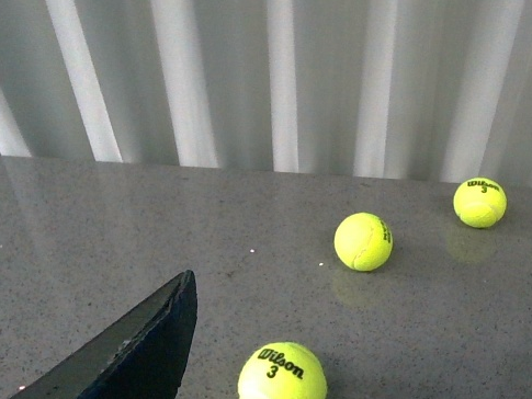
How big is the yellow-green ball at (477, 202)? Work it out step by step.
Actual size ≈ 6.8 cm
Edges: (453, 202), (506, 202)
Apparent size = 506 - 453 = 53 px
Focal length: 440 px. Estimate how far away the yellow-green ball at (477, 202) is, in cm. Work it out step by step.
Depth = focal length · actual size / apparent size = 440 · 6.8 / 53 = 56.5 cm
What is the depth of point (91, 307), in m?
0.440
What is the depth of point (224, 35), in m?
0.616
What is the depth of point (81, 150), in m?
0.741
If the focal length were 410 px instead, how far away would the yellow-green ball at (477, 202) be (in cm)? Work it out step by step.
Depth = focal length · actual size / apparent size = 410 · 6.8 / 53 = 52.6 cm
